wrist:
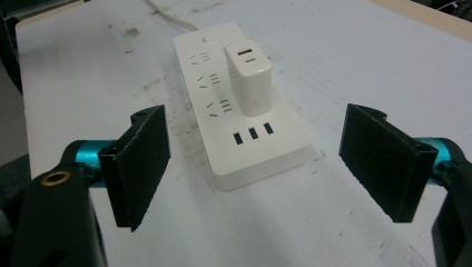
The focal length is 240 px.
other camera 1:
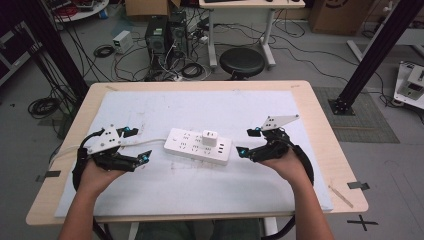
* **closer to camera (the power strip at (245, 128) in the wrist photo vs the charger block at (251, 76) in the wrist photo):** the charger block
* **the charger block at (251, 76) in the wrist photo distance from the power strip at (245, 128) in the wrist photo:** 4.8 cm
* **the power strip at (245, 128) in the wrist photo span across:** 8.1 cm
